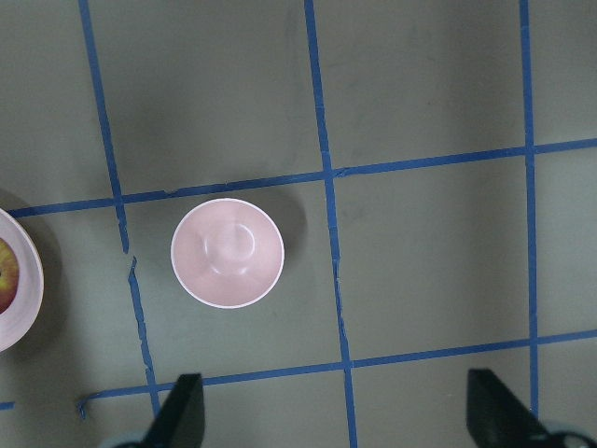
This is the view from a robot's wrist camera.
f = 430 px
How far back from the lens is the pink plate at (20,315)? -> Approx. 503 millimetres
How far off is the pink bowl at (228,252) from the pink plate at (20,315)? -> Approx. 252 millimetres
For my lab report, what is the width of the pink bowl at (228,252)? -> Approx. 120 millimetres
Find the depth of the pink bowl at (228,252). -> Approx. 509 millimetres
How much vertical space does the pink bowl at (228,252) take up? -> Approx. 42 millimetres
